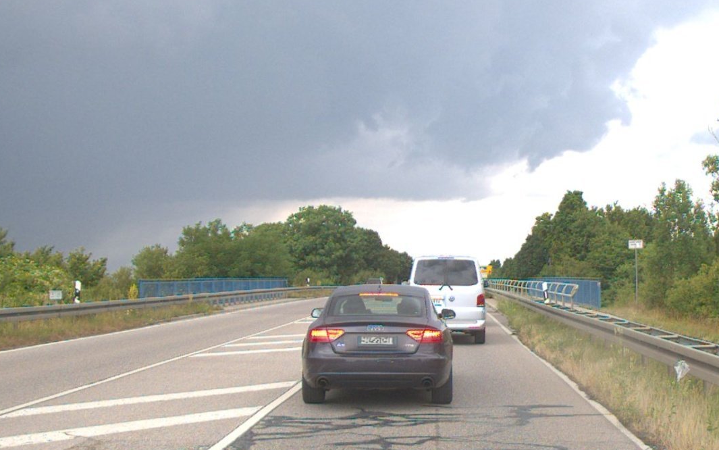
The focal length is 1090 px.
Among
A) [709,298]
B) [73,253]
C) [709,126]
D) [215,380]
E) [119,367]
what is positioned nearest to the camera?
[215,380]

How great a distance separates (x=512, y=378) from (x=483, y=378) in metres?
0.44

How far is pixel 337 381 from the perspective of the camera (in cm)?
1250

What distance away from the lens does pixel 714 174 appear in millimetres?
26973

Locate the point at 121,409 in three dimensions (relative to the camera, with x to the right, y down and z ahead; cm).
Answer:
(-271, 202, 1277)

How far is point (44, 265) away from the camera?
38.4m

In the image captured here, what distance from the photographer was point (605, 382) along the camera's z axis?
13840 millimetres

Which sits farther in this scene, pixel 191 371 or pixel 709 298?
pixel 709 298

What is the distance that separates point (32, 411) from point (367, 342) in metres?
3.84

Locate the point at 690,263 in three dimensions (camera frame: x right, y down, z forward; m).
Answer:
(12.84, 1.39, 41.27)

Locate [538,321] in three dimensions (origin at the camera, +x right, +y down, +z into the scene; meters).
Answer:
(4.82, 2.49, 29.04)

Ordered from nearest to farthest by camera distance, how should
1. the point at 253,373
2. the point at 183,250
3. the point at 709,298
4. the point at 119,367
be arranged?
the point at 253,373 → the point at 119,367 → the point at 709,298 → the point at 183,250

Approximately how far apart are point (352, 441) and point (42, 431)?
10.3ft

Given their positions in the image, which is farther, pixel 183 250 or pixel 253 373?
pixel 183 250

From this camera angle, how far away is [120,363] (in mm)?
19677

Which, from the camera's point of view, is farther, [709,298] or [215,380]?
[709,298]

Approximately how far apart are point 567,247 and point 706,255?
40.0m

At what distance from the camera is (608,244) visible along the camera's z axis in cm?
7676

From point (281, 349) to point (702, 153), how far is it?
1144 centimetres

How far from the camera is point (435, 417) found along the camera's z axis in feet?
39.2

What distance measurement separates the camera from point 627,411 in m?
11.1

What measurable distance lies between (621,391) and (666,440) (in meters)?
1.47

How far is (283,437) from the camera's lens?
34.8 feet
